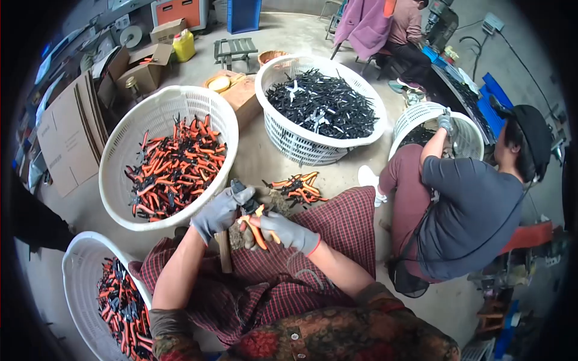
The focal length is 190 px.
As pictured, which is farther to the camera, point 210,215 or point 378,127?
point 378,127

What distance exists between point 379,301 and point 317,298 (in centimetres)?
18.0

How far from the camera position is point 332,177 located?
991 mm

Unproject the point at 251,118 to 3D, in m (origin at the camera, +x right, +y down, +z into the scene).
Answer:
(-0.252, -0.406, 1.011)

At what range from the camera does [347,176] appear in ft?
3.338

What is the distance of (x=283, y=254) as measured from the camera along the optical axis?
0.546 m

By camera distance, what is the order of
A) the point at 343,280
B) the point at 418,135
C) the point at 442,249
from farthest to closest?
1. the point at 418,135
2. the point at 442,249
3. the point at 343,280

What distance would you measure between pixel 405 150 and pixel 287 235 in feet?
1.808

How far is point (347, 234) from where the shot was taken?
1.583 ft

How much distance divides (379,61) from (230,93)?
190.4 centimetres

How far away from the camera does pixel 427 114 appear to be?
694 millimetres

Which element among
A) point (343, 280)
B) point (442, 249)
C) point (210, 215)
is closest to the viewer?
point (210, 215)

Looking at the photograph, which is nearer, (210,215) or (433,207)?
(210,215)

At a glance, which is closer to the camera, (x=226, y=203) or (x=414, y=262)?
(x=226, y=203)

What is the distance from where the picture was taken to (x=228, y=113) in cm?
63.5

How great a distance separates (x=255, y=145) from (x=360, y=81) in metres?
0.731

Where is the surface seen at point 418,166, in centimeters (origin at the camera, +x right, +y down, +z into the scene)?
(44.9, -7.8, 56.2)

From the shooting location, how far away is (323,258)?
1.195 feet

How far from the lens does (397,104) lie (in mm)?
1419

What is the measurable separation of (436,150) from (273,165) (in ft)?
2.496

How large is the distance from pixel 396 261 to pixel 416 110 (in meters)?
0.798

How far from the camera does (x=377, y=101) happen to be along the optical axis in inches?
34.19

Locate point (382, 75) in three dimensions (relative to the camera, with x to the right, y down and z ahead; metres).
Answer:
(0.963, -1.237, 1.589)
